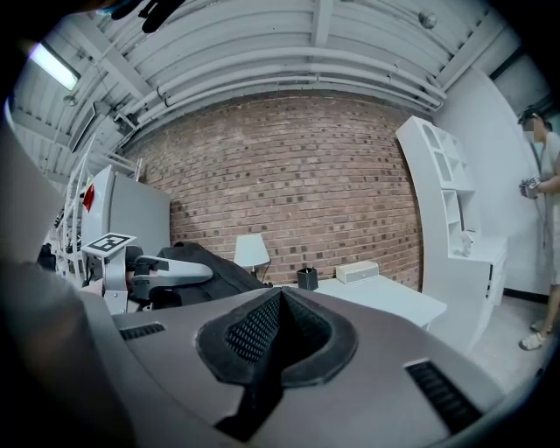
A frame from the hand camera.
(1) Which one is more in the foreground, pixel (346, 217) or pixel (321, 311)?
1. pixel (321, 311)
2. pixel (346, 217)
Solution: 1
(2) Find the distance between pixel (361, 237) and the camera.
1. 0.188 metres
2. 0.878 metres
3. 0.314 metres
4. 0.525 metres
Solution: 2
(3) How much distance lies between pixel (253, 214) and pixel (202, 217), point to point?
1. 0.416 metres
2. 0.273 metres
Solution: 1
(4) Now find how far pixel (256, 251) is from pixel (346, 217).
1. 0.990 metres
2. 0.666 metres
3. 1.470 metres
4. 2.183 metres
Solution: 2
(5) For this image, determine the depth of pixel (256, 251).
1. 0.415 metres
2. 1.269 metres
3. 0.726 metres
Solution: 3
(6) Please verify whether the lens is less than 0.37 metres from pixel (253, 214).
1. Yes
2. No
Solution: 2
